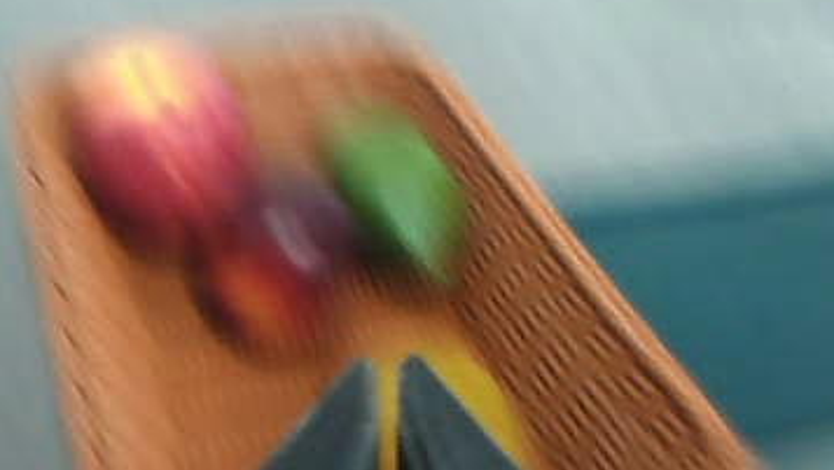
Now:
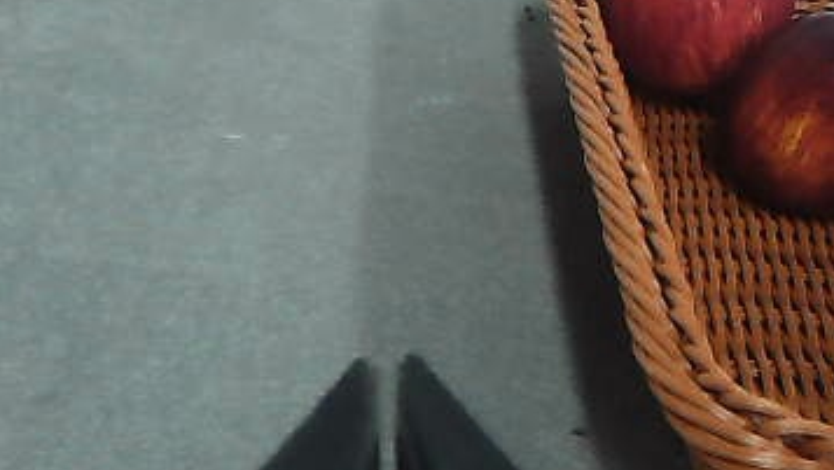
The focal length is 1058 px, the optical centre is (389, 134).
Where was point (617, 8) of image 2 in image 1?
[104, 193]
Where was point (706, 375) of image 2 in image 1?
out of view
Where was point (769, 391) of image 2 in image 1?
out of view
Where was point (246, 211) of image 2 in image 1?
out of view
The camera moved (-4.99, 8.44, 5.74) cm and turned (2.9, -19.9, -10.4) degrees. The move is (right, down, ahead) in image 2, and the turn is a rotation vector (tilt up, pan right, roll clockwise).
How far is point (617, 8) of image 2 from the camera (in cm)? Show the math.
Match in image 1: (104, 193)
Lens distortion: small
Corrected for the turn = (104, 193) rotated by (-2.9, 19.9, 10.4) degrees = (465, 226)
Disparity in y = 226 - 8 = 218 px
Pixels from centre = 226 - 134 = 92 px
Depth = (focal length · move down - pixels from centre · move ahead) / disparity = (1058 · 8.44 - 92 · 5.74) / 218 = (8929.52 - 528.08) / 218 = 8401.44 / 218 = 38.5 cm
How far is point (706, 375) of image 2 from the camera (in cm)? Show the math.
Match in image 1: out of view, so can't triangulate
Depth by eye ≈ 21.0 cm
